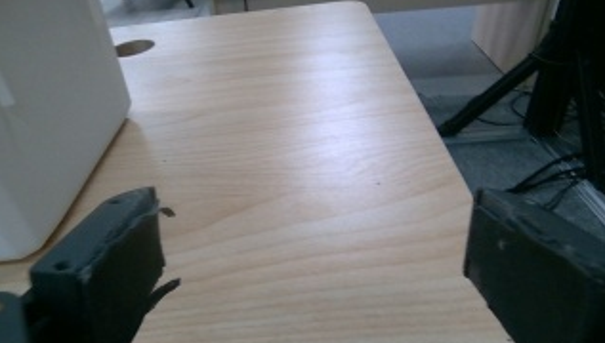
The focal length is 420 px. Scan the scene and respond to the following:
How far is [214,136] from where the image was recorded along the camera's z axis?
0.264 m

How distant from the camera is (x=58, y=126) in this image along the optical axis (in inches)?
7.91

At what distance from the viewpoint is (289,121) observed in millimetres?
272

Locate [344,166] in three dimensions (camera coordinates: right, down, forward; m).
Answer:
(0.022, -0.002, 0.225)

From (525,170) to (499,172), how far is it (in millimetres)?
73

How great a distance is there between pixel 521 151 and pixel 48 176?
1321mm

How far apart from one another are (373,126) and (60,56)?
0.575 ft

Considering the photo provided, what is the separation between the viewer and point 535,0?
141.5cm

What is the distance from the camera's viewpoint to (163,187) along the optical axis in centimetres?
22.5

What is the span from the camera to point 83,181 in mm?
224

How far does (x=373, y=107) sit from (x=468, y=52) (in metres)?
1.846

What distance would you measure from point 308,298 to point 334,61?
0.764 feet

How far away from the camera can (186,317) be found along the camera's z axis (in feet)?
0.509

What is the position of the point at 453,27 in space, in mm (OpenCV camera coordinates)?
(752, -721, 2148)

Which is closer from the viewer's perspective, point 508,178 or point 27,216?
point 27,216

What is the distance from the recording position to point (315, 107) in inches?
11.14

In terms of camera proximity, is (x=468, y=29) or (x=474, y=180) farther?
(x=468, y=29)

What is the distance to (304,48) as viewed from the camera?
37.6cm

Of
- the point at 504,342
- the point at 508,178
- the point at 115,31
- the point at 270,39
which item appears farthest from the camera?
the point at 508,178

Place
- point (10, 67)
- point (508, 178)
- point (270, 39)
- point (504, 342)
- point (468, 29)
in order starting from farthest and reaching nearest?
point (468, 29) → point (508, 178) → point (270, 39) → point (10, 67) → point (504, 342)

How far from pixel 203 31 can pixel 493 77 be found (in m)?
1.533

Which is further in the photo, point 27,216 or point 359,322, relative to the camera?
point 27,216

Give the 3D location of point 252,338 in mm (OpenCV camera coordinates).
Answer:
(-18, 60, 146)
